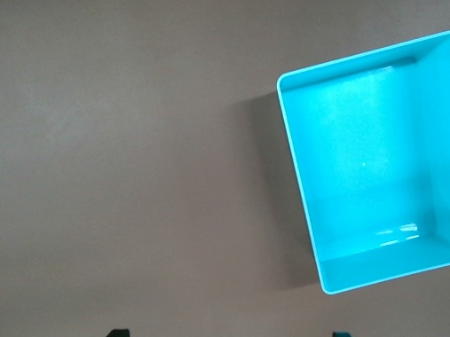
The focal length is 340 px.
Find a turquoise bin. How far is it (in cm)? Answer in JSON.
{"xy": [375, 120], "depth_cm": 55.3}
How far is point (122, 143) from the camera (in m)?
0.553
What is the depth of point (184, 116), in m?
0.546
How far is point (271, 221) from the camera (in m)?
0.590
